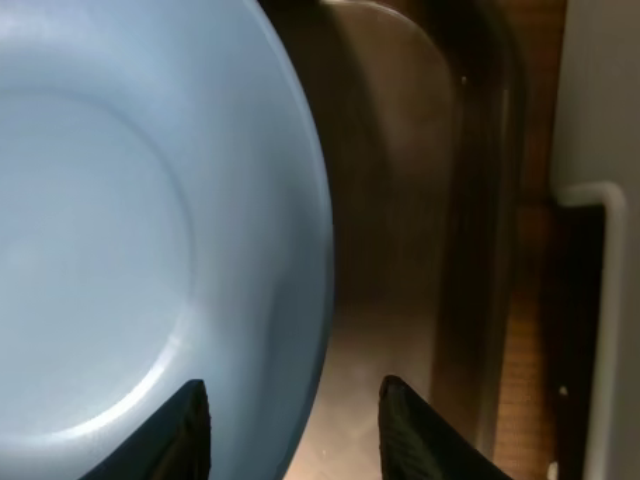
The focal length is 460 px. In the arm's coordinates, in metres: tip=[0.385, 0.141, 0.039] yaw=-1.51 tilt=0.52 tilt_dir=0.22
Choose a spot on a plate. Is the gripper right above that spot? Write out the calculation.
Plate: pixel (86, 209)
Where the gripper would land: (297, 376)
Error right in the picture ≈ -0.070 m
Error up in the picture ≈ 0.052 m
Picture right, in the arm's axes = (cos(yaw), sin(yaw)) = (cos(-1.51), sin(-1.51)) = (0.061, -0.998)
Picture up, in the arm's axes = (-sin(yaw), cos(yaw)) = (0.998, 0.061)
Move = error right × picture right + error up × picture up = -0.070 × (0.061, -0.998) + 0.052 × (0.998, 0.061) = (0.048, 0.073) m
Target = tip + move = (0.385, 0.141) + (0.048, 0.073) = (0.433, 0.214) m
Length of the move = √(0.048² + 0.073²) = 0.087 m
Lined up (within 0.02 m)? 0.087 ≥ 0.02, so no
